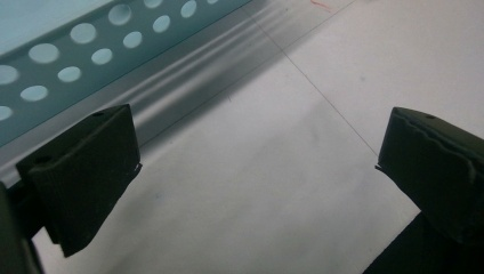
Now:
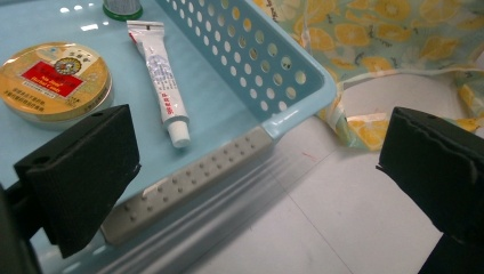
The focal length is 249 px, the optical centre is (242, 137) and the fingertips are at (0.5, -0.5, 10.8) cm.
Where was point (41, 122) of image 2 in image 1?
out of view
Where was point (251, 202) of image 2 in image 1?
[232, 67]
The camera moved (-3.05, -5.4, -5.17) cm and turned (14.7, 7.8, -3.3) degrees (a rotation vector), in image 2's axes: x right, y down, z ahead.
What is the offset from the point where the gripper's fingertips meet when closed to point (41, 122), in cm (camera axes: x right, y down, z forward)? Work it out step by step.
In image 1: out of view, so can't triangulate
Depth by eye ~ 17.1 cm
Right of the camera ~ -14.0 cm
Down from the camera ~ -1.0 cm
Offset = (right, down, depth) - fingertips = (-14.0, -1.0, 17.1) - (0.5, -0.5, 10.8) = (-14.5, -0.5, 6.3) cm
Would closing now pinch that exact spot? no
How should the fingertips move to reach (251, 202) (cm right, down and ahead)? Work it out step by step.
In image 1: (232, 67)
Lens distortion: small
Corrected for the turn = (232, 67) rotated by (-14.7, -7.8, 3.3) degrees = (201, 131)
Parallax in y = 131 - 202 = -71 px
Pixels from centre = 131 - 137 = -6 px
Depth = (focal length * move down - pixels from centre * move ahead) / parallax = (249 * (-5.4) - (-6) * (-5.17)) / (-71) = (-1344.6 - 31.02) / (-71) = -1375.62 / (-71) = 19.4 cm
Right of the camera = (x - centre x) * depth / focal length = (251 - 242) * 19.4 / 249 = 0.7 cm
Down from the camera = (y - centre y) * depth / focal length = (202 - 137) * 19.4 / 249 = 5.1 cm
Offset = (right, down, depth) - fingertips = (0.7, 5.1, 19.4) - (0.5, -0.5, 10.8) = (0.2, 5.6, 8.6) cm
Would closing now pinch that exact spot? no
